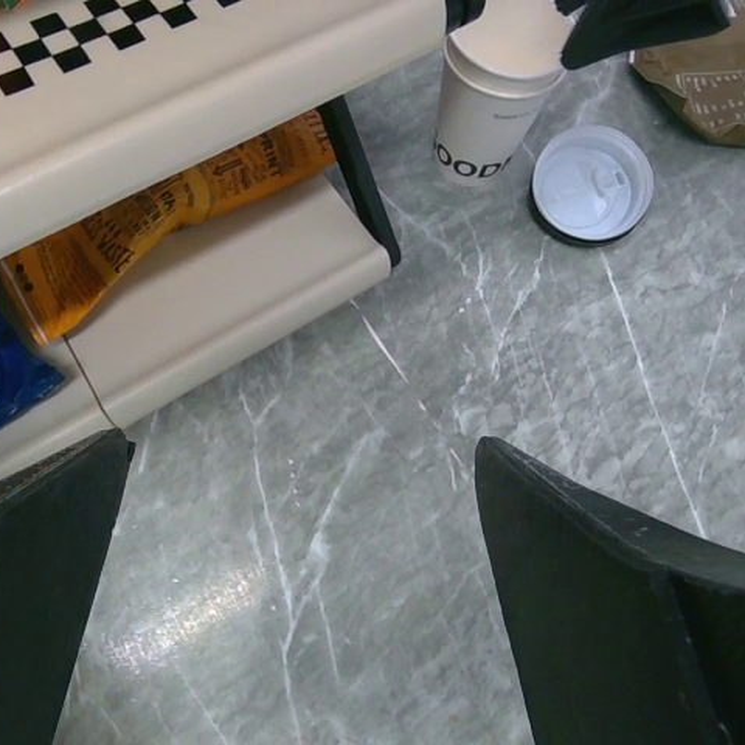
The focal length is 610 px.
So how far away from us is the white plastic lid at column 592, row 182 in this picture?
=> 484 mm, roughly.
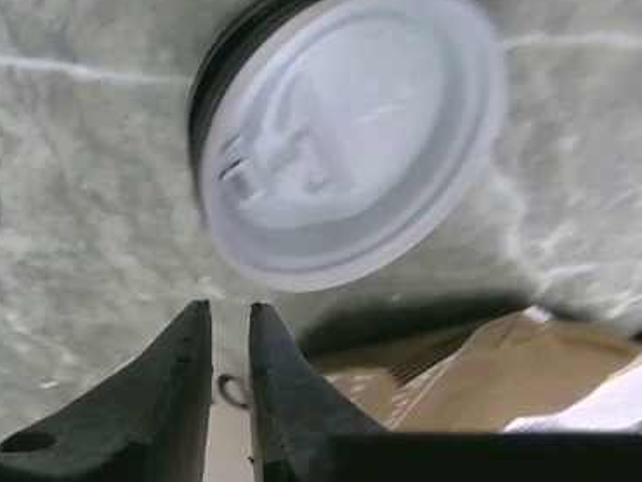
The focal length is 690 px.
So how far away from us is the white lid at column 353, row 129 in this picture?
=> 198 mm, roughly.
